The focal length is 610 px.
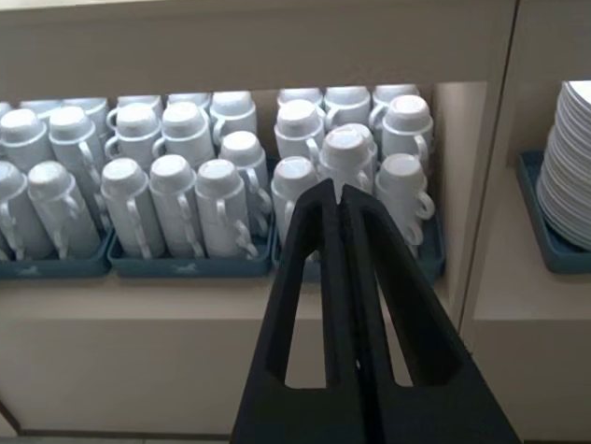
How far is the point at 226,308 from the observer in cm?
92.4

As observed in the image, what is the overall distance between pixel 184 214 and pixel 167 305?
0.14m

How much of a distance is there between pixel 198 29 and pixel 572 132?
0.57 m

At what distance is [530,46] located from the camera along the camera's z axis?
1.891 feet

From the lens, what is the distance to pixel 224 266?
3.123ft

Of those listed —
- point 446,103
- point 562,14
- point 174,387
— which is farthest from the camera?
point 174,387

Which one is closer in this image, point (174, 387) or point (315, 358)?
point (315, 358)

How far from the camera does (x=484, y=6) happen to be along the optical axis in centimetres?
55.1

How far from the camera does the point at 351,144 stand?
826 mm

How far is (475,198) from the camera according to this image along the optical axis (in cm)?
71.9

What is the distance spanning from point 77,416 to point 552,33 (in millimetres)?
1027

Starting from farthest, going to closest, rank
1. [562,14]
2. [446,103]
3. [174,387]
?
[174,387] → [446,103] → [562,14]

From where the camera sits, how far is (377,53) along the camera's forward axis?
0.59 metres

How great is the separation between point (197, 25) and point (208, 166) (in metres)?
0.33

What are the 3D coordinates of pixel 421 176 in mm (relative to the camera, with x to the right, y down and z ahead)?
(176, -64, 855)

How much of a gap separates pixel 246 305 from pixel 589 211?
521mm

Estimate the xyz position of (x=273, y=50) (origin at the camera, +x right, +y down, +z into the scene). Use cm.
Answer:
(-2.2, -16.6, 59.0)

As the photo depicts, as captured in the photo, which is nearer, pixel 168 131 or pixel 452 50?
pixel 452 50

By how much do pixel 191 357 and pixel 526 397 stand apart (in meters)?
0.56

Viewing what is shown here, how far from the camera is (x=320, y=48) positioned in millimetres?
586

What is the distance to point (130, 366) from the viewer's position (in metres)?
1.01

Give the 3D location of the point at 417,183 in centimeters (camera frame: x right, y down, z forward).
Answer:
(17.1, -5.4, 85.6)

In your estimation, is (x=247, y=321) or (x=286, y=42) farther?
(x=247, y=321)
